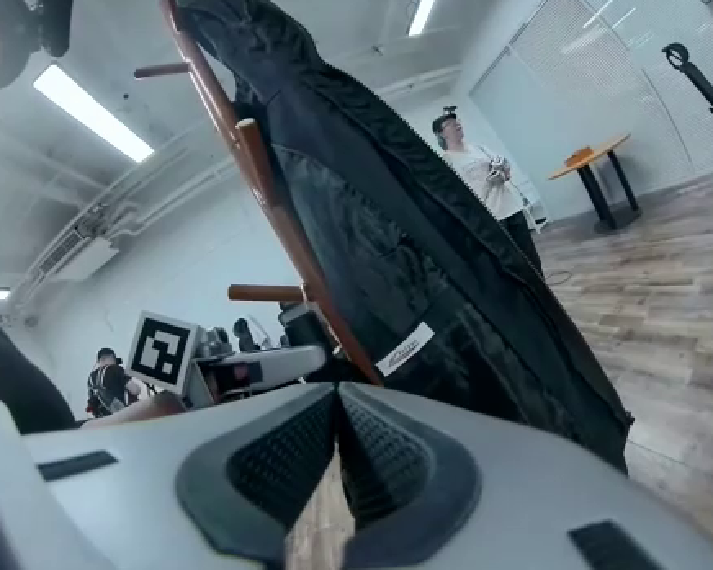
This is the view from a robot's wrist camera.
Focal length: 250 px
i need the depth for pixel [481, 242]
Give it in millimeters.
192 mm
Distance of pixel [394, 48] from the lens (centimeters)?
242.5 cm
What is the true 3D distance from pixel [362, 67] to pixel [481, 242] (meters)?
3.770 m
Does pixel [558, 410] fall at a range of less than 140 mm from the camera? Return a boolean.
false
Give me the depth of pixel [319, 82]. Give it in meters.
0.188 m
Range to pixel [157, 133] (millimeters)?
2151 mm
